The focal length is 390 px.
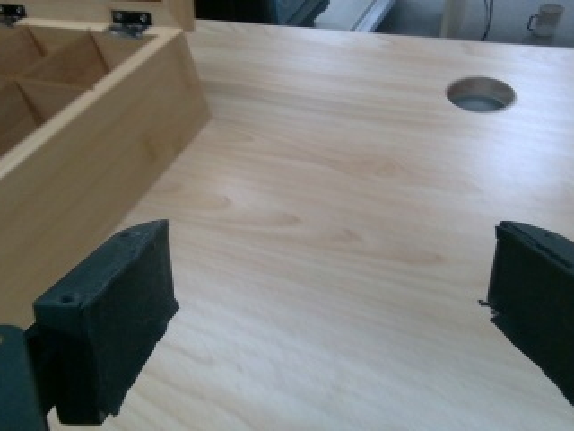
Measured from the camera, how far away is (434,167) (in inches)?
9.83

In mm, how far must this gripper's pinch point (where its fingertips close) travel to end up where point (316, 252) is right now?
110

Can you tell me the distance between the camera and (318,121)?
0.300 meters

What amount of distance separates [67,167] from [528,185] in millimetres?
264

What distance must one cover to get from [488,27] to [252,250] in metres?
1.838

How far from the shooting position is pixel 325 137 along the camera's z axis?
286 mm

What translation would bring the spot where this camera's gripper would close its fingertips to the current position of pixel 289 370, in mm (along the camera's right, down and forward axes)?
(-11, 65, 68)

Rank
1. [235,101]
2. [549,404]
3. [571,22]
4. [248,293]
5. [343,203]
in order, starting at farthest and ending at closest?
[571,22], [235,101], [343,203], [248,293], [549,404]

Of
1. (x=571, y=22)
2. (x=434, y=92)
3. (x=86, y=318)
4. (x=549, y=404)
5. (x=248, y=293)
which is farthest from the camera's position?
(x=571, y=22)

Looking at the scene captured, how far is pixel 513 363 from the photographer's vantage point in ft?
0.546

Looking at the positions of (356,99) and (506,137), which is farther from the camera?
(356,99)

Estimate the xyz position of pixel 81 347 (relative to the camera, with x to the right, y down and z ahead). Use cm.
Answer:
(-3.3, 2.2, 6.4)

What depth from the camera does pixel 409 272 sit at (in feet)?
0.668

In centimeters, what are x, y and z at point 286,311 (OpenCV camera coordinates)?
(0.0, 4.9, 20.0)

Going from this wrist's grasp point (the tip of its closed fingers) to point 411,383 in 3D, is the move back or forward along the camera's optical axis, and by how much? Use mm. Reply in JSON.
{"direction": "forward", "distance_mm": 56}

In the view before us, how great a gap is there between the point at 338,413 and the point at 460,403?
5.1cm

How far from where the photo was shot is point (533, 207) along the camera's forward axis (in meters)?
0.218

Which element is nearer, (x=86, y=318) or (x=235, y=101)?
(x=86, y=318)

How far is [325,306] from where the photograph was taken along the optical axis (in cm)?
19.8

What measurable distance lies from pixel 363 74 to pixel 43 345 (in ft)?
1.063

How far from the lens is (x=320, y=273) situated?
0.211 meters

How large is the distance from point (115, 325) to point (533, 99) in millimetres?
316

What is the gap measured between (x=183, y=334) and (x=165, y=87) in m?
0.167

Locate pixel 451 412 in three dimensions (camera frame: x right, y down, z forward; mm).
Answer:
(68, 81, 158)

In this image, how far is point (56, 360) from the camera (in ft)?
0.213

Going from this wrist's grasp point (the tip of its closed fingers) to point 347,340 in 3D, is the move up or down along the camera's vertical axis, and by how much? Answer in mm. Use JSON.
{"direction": "down", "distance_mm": 53}

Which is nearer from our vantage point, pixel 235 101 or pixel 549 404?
pixel 549 404
